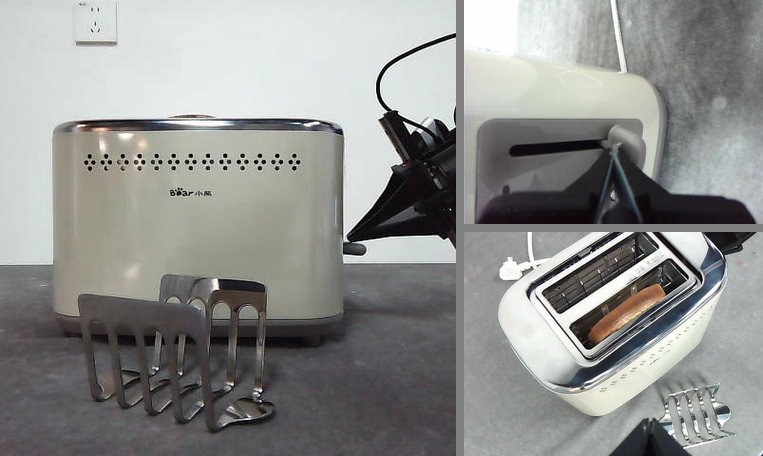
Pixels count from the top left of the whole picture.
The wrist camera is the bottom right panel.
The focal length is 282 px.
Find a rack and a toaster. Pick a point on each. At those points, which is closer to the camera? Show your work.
Rack: at (697, 413), depth ≈ 44.6 cm
Toaster: at (632, 364), depth ≈ 29.8 cm
Comparison: 29.8 < 44.6
Answer: toaster
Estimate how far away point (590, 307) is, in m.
0.300
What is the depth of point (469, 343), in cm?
48.8
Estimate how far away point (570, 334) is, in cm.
28.8
